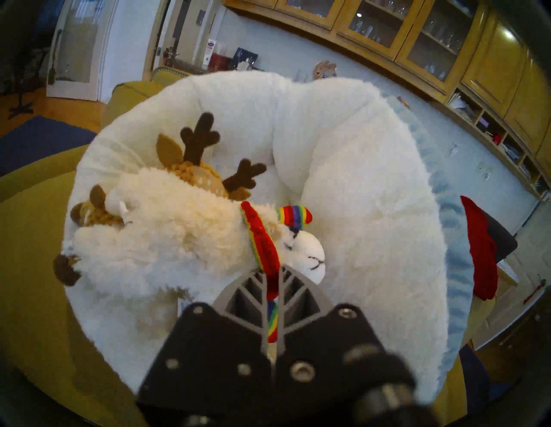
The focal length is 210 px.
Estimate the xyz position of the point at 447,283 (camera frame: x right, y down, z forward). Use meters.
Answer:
(0.133, 0.054, 0.138)

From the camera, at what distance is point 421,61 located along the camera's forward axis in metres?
1.09

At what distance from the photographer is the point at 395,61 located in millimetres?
1128

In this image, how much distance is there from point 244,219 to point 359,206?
0.350ft

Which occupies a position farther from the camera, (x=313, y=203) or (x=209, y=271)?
(x=313, y=203)

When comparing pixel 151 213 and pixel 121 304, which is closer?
pixel 151 213

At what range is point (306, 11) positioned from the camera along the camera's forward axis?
1156 millimetres

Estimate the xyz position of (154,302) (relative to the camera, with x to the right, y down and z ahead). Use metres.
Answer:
(-0.120, 0.093, 0.199)

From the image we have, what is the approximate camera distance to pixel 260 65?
5.405ft

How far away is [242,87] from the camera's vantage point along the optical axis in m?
0.28

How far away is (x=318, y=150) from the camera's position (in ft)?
0.81

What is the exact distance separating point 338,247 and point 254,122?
0.22 m

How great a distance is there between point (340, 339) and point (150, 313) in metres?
0.20

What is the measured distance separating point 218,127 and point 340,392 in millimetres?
324

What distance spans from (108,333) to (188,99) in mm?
293

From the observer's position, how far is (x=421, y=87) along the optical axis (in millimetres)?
1160

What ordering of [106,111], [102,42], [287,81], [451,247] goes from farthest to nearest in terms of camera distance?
1. [102,42]
2. [106,111]
3. [287,81]
4. [451,247]

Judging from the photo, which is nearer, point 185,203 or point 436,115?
point 185,203

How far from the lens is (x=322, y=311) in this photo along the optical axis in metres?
0.08

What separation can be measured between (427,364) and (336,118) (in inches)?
9.50

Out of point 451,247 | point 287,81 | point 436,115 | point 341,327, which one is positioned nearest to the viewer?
point 341,327

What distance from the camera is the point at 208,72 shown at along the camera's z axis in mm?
1227

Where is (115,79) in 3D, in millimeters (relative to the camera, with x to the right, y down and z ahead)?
(-2134, -1815, 2416)
